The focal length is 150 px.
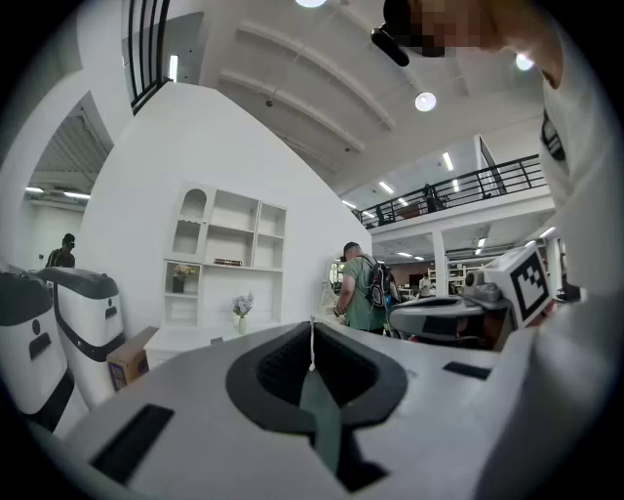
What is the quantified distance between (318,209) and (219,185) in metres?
1.28

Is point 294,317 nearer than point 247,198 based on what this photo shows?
No

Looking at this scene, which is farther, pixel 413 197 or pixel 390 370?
pixel 413 197

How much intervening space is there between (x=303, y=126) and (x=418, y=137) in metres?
3.92

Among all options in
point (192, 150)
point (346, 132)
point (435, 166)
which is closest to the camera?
point (192, 150)

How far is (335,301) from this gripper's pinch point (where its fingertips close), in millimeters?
1977

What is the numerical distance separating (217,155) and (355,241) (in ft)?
7.57

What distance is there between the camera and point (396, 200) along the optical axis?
14.398 ft

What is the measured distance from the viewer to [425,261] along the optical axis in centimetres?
621.6

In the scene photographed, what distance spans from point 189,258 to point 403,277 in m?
8.38

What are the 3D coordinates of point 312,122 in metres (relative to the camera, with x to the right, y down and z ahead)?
(0.042, -4.316, 4.063)

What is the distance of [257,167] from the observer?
5.148 ft

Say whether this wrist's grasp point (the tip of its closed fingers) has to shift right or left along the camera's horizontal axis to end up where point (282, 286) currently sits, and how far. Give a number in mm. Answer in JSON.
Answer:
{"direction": "left", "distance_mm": 278}

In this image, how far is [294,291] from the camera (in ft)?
5.49

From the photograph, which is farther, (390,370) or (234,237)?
(234,237)

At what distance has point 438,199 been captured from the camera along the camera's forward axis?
11.017ft

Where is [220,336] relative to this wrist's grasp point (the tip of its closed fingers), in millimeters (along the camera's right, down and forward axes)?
(-645, 553, 750)

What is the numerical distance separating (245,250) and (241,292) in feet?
1.37

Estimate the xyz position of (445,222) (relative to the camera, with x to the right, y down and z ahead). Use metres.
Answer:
(3.377, -0.716, 2.943)

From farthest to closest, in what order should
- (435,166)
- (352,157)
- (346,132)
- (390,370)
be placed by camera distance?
(352,157)
(346,132)
(435,166)
(390,370)

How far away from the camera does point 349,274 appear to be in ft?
4.51

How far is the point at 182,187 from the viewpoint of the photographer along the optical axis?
0.92m

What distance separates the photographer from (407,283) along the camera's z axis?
22.493 ft

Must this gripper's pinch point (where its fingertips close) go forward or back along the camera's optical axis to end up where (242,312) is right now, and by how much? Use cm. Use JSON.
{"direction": "forward", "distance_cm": 85.6}

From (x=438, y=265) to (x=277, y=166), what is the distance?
4.02 meters

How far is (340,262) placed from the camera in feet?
7.18

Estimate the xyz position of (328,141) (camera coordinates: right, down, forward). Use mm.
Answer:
(632, -4106, 4783)
